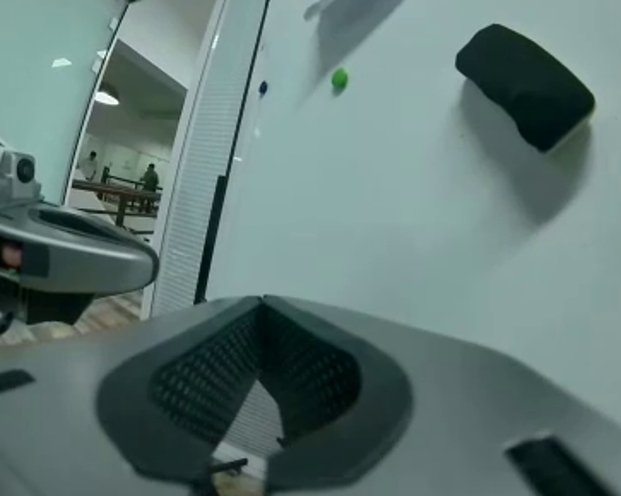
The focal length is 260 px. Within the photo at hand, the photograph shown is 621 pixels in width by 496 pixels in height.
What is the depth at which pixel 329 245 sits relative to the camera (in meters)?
0.298

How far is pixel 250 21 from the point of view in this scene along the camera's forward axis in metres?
0.782

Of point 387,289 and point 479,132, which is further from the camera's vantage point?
point 387,289

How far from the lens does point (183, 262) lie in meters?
0.896

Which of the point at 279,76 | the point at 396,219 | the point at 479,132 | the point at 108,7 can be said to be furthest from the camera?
the point at 108,7

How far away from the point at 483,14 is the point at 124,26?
2.001 m

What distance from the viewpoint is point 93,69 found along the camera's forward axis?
36.58 inches

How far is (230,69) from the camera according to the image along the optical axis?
813mm

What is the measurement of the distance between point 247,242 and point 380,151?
0.928 feet

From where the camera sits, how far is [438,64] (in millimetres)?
198

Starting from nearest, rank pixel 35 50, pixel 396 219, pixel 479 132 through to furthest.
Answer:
pixel 479 132 < pixel 396 219 < pixel 35 50

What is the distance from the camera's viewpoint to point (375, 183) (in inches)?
10.09

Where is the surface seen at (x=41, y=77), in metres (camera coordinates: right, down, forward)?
(-1.395, -0.789, 0.686)

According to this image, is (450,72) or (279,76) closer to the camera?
(450,72)

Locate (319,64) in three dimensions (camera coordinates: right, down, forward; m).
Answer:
(0.024, -0.285, 0.339)

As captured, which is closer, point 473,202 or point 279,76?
point 473,202

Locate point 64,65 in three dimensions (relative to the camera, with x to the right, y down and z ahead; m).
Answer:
(-1.345, -0.913, 0.763)

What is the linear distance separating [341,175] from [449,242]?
144mm

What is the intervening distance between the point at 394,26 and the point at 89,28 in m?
1.771

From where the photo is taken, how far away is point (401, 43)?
22.7cm

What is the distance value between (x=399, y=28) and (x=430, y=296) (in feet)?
0.939

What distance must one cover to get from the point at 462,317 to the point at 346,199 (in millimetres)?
161

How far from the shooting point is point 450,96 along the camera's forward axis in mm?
193
